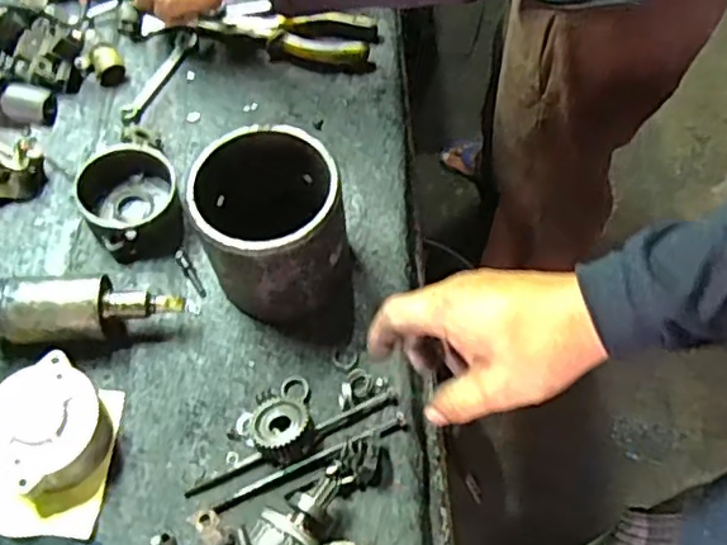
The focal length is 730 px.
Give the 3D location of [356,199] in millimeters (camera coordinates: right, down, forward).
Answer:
(-6, -65, 651)

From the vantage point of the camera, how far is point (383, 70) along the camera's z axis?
0.72 m

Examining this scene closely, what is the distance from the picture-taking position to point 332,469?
517 millimetres

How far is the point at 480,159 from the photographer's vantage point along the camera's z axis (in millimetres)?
1629

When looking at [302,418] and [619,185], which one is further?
[619,185]

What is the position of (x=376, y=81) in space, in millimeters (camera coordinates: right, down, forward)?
(13, -187, 715)

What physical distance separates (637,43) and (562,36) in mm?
79

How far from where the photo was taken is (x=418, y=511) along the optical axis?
1.676 feet

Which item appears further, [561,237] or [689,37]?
[561,237]

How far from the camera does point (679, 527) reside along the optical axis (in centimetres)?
46.6

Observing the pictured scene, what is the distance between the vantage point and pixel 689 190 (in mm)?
1528

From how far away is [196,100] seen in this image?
706mm

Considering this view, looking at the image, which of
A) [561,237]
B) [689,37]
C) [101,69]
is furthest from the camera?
[561,237]

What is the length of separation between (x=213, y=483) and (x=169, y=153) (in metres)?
0.32

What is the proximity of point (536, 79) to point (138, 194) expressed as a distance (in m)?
0.48

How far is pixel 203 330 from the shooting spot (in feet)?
1.94

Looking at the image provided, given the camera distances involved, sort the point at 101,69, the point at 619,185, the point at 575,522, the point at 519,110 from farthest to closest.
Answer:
the point at 619,185, the point at 575,522, the point at 519,110, the point at 101,69

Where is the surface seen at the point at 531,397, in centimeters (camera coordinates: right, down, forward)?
(9.8, 7.3, 42.7)

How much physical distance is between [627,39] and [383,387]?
1.578ft

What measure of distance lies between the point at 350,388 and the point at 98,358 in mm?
199

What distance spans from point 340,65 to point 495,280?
1.212ft

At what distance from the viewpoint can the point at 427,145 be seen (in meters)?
1.72

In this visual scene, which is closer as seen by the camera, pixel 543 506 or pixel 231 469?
pixel 231 469
